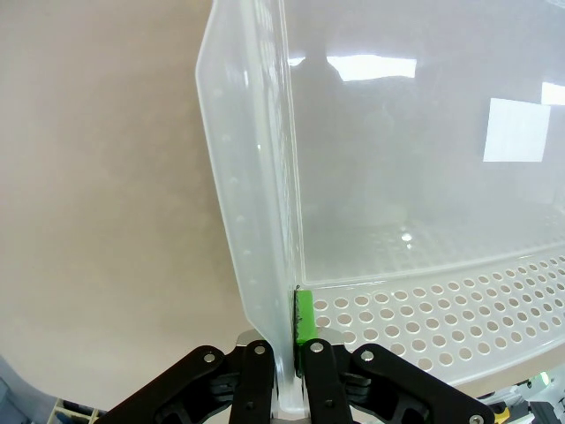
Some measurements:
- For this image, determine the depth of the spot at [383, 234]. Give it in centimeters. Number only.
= 18.0
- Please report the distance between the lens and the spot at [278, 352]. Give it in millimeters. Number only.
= 103
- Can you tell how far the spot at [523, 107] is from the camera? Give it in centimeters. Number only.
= 13.5
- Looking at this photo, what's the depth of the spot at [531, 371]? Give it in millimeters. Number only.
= 279
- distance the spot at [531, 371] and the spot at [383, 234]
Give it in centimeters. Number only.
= 33.1
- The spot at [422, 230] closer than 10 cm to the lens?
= nope
